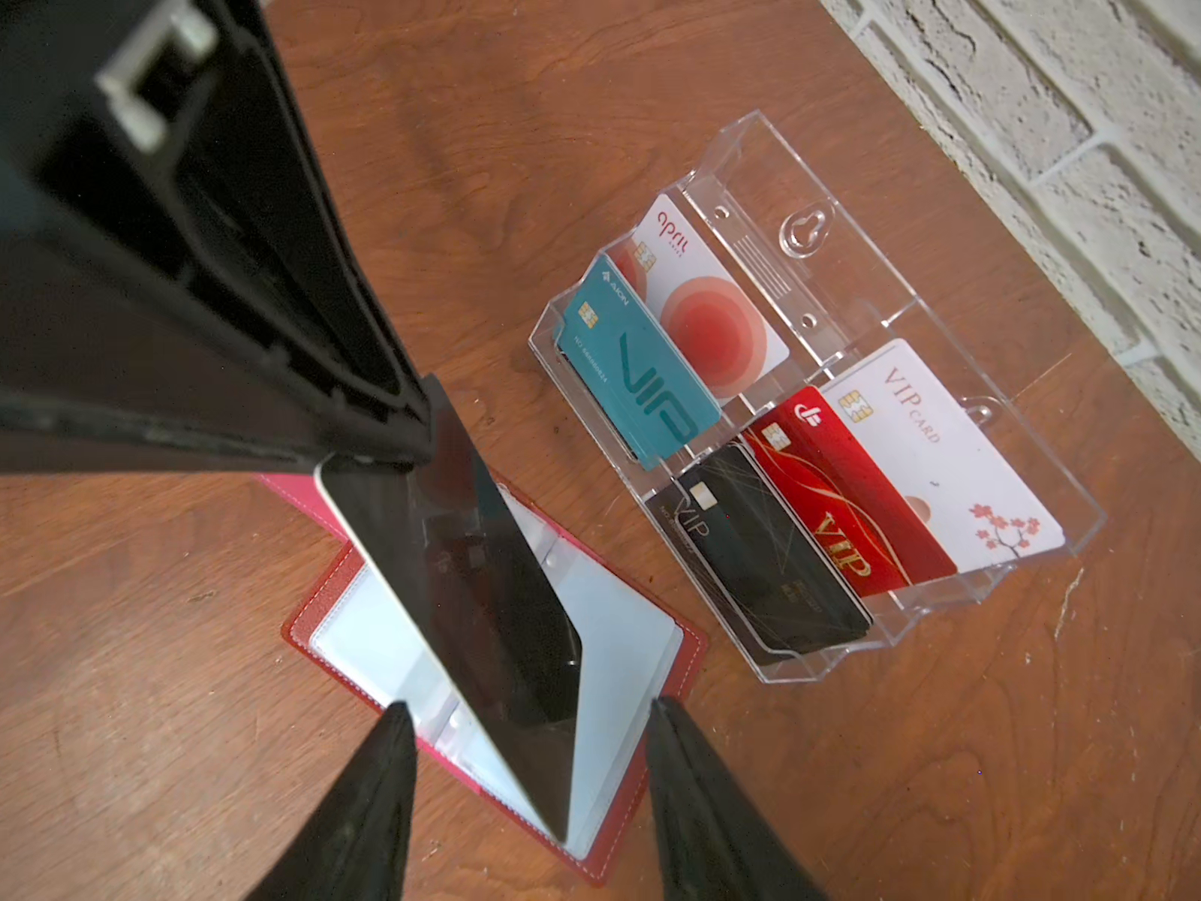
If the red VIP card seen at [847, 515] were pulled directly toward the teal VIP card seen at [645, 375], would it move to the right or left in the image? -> Left.
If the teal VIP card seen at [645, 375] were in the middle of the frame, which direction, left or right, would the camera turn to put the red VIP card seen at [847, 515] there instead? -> Right.
